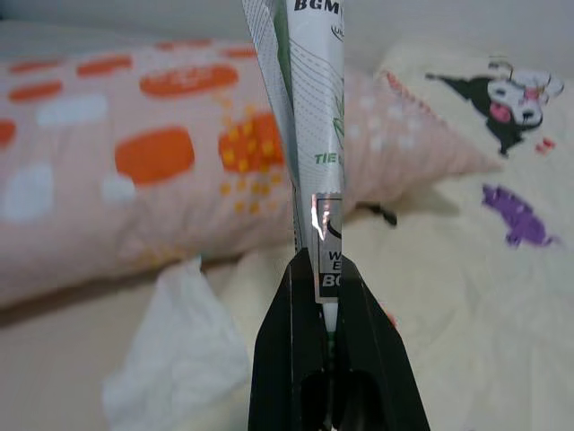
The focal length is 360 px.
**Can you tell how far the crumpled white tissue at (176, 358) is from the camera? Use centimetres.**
About 24.8 centimetres from the camera.

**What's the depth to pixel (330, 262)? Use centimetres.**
It's 7.2 centimetres away.

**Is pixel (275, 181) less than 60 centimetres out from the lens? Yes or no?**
Yes

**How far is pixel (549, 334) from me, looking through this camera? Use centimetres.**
34.2 centimetres from the camera.

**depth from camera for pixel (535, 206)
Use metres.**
Roughly 0.476 metres.

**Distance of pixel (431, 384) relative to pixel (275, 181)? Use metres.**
It comes to 0.210 metres.

